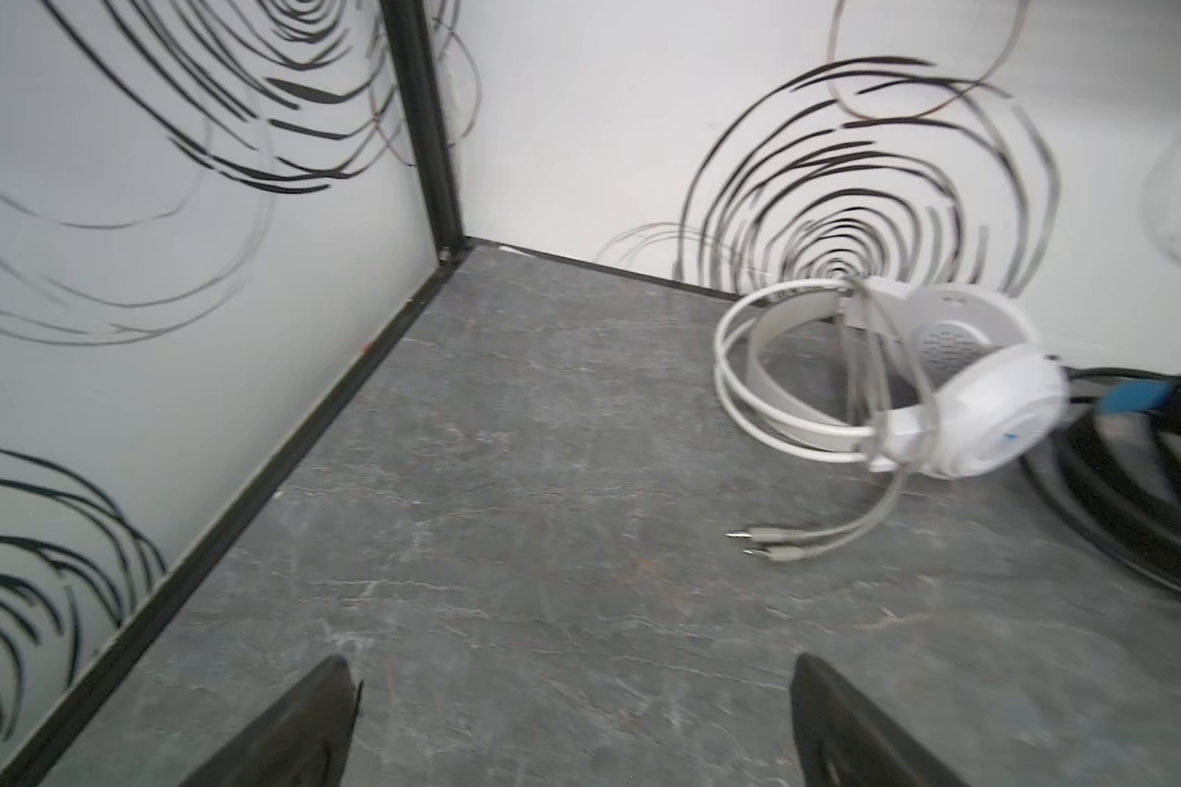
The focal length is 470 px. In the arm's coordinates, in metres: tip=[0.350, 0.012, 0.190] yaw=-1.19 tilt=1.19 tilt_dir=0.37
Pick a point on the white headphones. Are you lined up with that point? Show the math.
White headphones: pixel (957, 325)
Going straight down, the gripper lands at: (563, 780)
Offset right in the picture ~ 0.291 m
Offset up in the picture ~ 0.243 m
Picture right, in the arm's axes = (cos(yaw), sin(yaw)) = (cos(-1.19), sin(-1.19)) = (0.372, -0.928)
Picture up, in the arm's axes = (-sin(yaw), cos(yaw)) = (0.928, 0.372)
Move = offset right * picture right + offset up * picture up = 0.291 * (0.372, -0.928) + 0.243 * (0.928, 0.372) = (0.334, -0.180) m
New position = tip + move = (0.350, 0.012) + (0.334, -0.180) = (0.684, -0.168) m
Length of the move = sqrt(0.334**2 + (-0.180)**2) = 0.379 m
Lined up (within 0.02 m)? 0.379 >= 0.02, so no
